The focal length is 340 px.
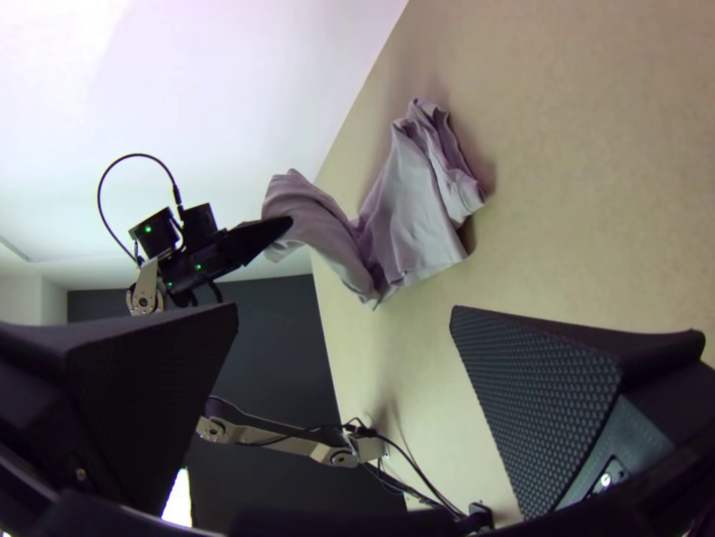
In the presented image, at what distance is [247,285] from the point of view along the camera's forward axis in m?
1.88

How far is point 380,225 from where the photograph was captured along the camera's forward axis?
20.64 inches

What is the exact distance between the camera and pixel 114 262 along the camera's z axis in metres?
1.21

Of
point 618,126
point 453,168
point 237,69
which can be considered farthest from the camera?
point 237,69

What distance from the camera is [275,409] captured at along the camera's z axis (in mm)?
1738

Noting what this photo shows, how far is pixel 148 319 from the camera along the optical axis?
6.7 cm

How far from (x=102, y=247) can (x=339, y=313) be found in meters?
0.97

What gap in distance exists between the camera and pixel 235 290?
1851 mm

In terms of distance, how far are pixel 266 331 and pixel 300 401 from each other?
1.432ft

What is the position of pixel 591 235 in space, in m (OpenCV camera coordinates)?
(0.190, -0.021, 0.229)

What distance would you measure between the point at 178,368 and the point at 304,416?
1.90 metres

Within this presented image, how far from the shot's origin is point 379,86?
0.51 metres

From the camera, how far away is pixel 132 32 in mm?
343

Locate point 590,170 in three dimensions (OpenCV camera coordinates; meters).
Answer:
(0.188, -0.072, 0.218)

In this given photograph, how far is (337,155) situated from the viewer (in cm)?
73.5

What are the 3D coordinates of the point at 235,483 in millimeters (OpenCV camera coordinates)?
(-606, 1143, 1439)

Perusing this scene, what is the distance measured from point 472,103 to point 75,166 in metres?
0.86

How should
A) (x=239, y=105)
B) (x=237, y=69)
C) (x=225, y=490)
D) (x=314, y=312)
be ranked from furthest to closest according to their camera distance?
(x=314, y=312)
(x=225, y=490)
(x=239, y=105)
(x=237, y=69)

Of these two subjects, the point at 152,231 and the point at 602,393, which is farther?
the point at 152,231

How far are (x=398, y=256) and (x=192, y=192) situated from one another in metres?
0.66

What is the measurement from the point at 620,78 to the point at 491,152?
0.542 feet

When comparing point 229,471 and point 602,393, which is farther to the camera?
point 229,471

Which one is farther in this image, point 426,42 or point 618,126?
point 426,42
